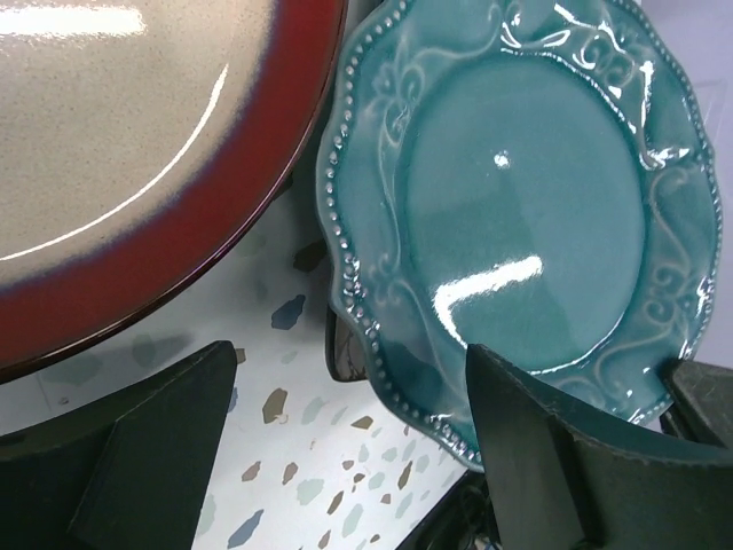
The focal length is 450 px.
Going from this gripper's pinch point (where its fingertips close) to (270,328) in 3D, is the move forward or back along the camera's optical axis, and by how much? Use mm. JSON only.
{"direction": "forward", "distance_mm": 32}

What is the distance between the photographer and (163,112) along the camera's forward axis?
0.355ft

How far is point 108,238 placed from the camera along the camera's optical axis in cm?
10.4

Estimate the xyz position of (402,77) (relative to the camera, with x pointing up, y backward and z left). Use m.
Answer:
(0.066, -0.147, -0.009)

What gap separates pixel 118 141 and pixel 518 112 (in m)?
0.149

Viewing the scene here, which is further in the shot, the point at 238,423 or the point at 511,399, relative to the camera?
the point at 238,423

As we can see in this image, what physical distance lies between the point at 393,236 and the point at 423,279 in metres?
0.025

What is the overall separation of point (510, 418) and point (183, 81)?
0.112m

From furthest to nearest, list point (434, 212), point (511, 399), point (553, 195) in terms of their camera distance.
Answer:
point (553, 195)
point (434, 212)
point (511, 399)

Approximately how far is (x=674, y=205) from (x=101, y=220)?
233 mm

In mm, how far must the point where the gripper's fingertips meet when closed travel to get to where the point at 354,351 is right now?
39

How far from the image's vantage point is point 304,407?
20.8 centimetres

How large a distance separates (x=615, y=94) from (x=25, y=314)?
0.233m

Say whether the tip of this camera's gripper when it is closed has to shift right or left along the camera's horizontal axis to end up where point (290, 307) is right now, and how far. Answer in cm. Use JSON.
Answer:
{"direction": "left", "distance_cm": 2.6}

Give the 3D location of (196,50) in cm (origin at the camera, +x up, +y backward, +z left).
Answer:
(5.7, -11.0, 4.4)

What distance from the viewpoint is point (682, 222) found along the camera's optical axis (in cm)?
20.8

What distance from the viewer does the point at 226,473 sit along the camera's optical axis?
0.599 ft

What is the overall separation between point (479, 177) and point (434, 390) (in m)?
0.086

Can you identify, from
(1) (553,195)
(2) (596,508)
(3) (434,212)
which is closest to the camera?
(2) (596,508)

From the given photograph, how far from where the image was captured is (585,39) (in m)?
0.189

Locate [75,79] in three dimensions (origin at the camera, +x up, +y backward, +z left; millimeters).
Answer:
(42, -94, 64)

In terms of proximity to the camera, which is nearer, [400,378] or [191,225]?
[191,225]

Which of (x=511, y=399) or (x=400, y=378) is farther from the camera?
(x=400, y=378)

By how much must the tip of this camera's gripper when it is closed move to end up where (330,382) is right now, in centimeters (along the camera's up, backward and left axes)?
(-2.6, -6.9, 1.3)

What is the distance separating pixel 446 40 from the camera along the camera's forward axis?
15.6 centimetres

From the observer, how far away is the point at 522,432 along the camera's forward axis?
3.64 inches

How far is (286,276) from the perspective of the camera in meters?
0.180
